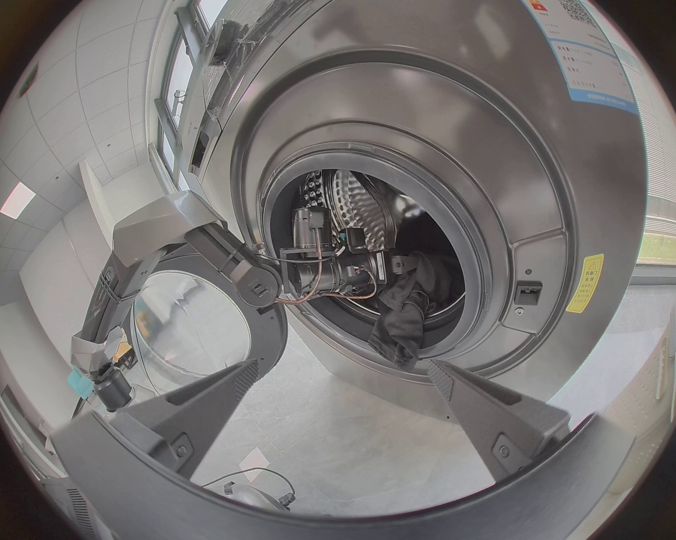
<question>Which one is more distant from the lens: the point at column 437, row 112 or the point at column 244, row 189?</question>
<answer>The point at column 244, row 189.</answer>
<question>How far away from the viewer does the point at column 333, row 418 sit? Roughly is fine.</question>
<answer>475 millimeters.</answer>
<question>Tell me the distance from the viewpoint to the point at column 501, row 244. Roughly is fine.</question>
<answer>105 millimeters.</answer>
<question>Tell me the distance between the point at column 470, row 224 and the point at column 244, row 189. Roughly is fine.</question>
<answer>280 millimeters.</answer>
